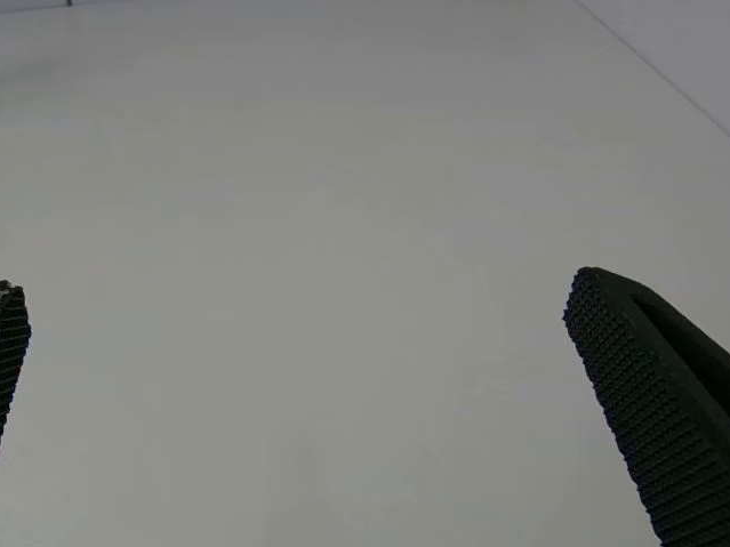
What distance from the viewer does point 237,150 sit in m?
0.466

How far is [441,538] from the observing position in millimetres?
258

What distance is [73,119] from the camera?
0.496 m

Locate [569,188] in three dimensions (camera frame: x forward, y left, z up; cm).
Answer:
(43.7, -10.9, 4.5)

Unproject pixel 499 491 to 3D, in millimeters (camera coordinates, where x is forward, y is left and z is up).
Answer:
(275, -47, -79)

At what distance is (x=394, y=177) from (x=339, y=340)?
14.1 centimetres

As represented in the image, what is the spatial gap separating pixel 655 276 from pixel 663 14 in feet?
0.798

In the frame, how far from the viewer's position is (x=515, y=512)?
26.9cm

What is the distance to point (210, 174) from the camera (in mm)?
442

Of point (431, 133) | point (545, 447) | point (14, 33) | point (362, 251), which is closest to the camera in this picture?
point (545, 447)

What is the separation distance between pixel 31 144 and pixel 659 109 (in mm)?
402

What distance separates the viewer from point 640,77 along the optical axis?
0.550 metres

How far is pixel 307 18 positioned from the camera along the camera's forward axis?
633 millimetres

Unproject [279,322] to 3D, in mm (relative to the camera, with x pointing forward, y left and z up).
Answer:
(340, 40, -23)

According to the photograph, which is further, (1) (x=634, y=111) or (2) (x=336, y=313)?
(1) (x=634, y=111)

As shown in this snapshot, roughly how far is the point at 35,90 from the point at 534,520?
18.11 inches

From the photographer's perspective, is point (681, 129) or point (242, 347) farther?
point (681, 129)

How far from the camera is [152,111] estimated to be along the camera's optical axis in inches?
19.98

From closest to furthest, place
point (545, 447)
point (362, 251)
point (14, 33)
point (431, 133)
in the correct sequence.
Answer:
point (545, 447)
point (362, 251)
point (431, 133)
point (14, 33)

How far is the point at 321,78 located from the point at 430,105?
0.086 meters

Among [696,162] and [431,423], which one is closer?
[431,423]

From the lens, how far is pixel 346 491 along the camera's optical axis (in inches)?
10.64

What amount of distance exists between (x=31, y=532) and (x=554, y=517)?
187 mm
